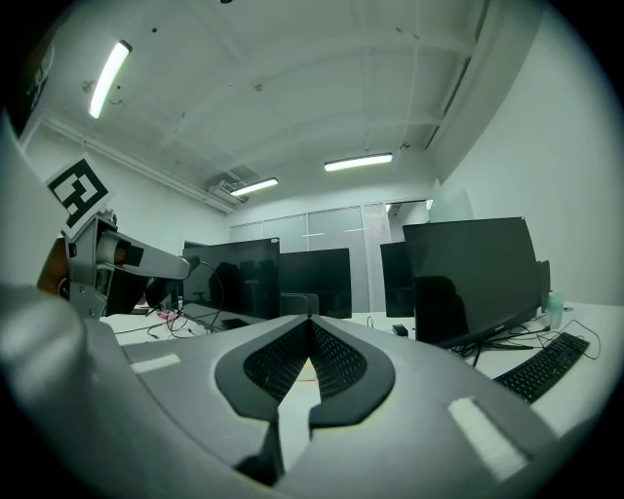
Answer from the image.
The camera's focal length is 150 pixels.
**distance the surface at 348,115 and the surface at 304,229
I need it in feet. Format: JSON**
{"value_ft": 7.6}

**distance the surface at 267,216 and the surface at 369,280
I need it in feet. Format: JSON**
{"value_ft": 8.7}

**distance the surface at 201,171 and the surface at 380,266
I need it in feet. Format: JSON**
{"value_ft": 14.7}

